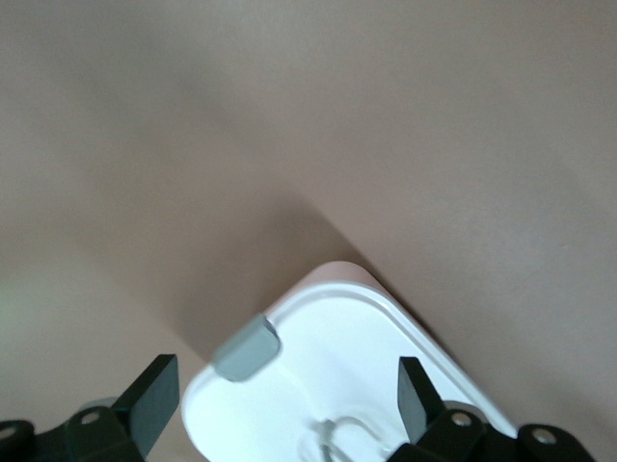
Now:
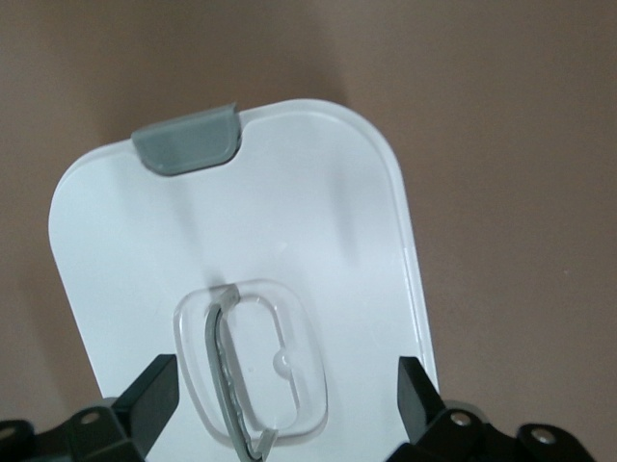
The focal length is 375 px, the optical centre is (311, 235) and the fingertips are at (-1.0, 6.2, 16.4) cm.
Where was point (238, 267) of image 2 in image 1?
[322, 408]
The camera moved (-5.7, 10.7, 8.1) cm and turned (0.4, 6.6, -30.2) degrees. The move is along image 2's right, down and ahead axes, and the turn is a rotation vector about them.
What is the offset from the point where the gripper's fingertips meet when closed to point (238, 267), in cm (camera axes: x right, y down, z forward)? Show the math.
Same point in image 1: (322, 408)
Lens distortion: small
With the camera's turn undone = (322, 408) rotated by (-0.4, -6.6, 30.2) degrees = (189, 384)
Parallax in y = 384 - 267 = 117 px
Pixels from centre = 384 - 235 = 149 px
Depth = (focal length * move down - pixels from centre * move ahead) / parallax = (375 * 10.7 - 149 * 8.1) / 117 = (4012.5 - 1206.9) / 117 = 2805.6 / 117 = 24.0 cm
Right of the camera = (x - centre x) * depth / focal length = (238 - 311) * 24.0 / 375 = -4.7 cm
Down from the camera = (y - centre y) * depth / focal length = (267 - 235) * 24.0 / 375 = 2.0 cm
From the fingertips = (right, down, depth) - fingertips = (-4.7, 2.0, 24.0) - (-1.0, 6.2, 16.4) = (-3.7, -4.2, 7.6) cm
Between the fingers? no
